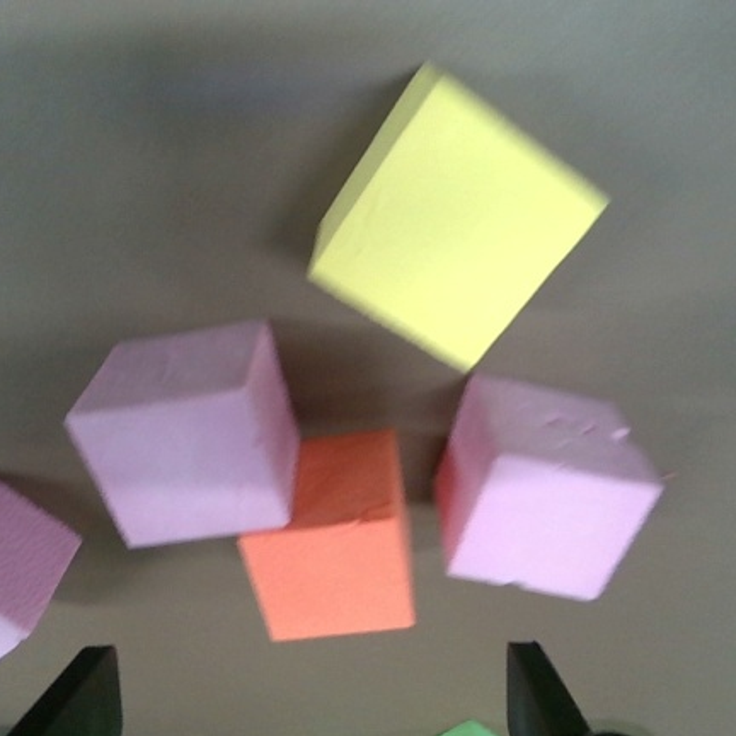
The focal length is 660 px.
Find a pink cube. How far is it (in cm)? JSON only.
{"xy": [546, 489], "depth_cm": 23.1}
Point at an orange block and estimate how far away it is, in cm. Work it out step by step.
Location: (329, 575)
Endpoints: (313, 440), (334, 634)
Span in pixels = sqrt((334 - 313)^2 + (634 - 440)^2) = 195 px
Physical span: about 8.2 cm
Distance from the camera = focal length * physical span / span in pixels = 660 * 8.2 / 195 = 27.8 cm
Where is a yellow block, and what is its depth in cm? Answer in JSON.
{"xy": [454, 217], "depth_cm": 18.3}
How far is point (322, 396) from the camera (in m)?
0.283
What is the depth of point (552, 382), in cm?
27.7
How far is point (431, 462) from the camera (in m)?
0.301
